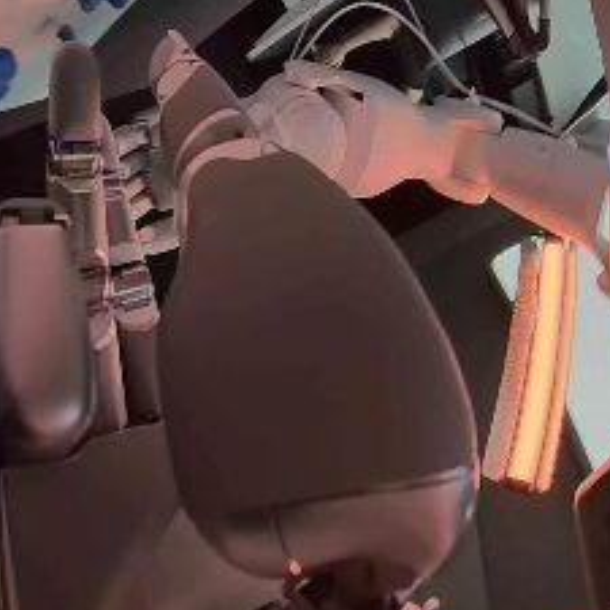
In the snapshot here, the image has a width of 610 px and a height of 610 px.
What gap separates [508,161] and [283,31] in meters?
1.462

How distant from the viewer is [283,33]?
157.1 cm

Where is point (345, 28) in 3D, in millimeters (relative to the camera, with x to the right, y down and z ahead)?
(261, -1059, 1604)

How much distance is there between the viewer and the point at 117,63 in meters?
0.432

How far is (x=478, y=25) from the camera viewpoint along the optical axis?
128.1cm

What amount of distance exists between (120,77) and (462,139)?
551 millimetres

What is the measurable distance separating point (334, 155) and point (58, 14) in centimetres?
26.4

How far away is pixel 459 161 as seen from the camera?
47.3 centimetres

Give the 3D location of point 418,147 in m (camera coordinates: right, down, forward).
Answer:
(0.141, -0.140, 0.415)

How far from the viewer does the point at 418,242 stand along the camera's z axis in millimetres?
3448

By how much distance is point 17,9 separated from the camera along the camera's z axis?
152mm

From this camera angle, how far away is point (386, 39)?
5.188 ft

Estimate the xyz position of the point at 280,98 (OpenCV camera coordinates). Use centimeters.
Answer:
(-1.7, -14.9, 31.0)

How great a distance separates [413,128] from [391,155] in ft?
0.149

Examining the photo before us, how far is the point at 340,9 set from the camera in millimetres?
1501

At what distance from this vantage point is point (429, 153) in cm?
43.3
